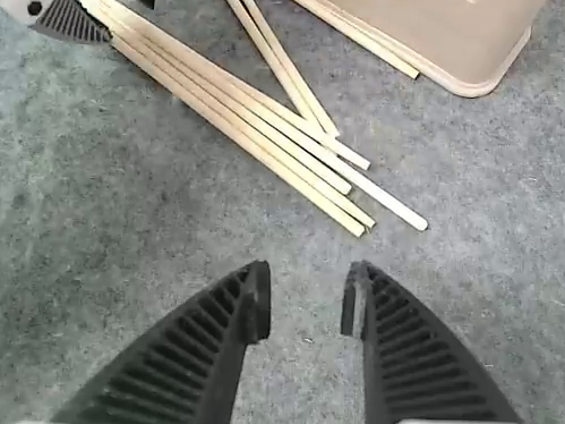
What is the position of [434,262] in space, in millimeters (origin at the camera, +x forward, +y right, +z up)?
(234, 70, -23)

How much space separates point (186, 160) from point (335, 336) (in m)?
0.109

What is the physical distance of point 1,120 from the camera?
0.838 ft

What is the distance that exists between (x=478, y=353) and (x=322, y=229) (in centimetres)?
8.7

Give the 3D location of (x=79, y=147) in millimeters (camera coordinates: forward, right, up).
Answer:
(251, -97, 31)

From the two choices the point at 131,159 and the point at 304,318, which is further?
the point at 131,159

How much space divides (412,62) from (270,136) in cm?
8.8

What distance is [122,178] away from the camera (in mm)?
246

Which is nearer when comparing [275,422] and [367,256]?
[275,422]

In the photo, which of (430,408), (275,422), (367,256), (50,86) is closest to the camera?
(430,408)

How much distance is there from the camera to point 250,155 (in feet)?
0.830

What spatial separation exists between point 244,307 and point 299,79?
0.174 m

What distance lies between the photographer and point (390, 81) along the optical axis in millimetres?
271

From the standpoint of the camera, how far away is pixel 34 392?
212 mm

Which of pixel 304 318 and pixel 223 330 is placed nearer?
pixel 223 330

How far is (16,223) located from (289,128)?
0.435 feet

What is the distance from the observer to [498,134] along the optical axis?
261mm

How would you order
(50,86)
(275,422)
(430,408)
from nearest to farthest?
(430,408), (275,422), (50,86)

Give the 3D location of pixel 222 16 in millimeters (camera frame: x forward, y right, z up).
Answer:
(283, -33, 109)

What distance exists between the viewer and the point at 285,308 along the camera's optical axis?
22.6cm

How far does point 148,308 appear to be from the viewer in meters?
0.225

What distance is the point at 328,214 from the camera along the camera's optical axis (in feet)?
0.792

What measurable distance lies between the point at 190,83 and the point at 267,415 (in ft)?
0.536
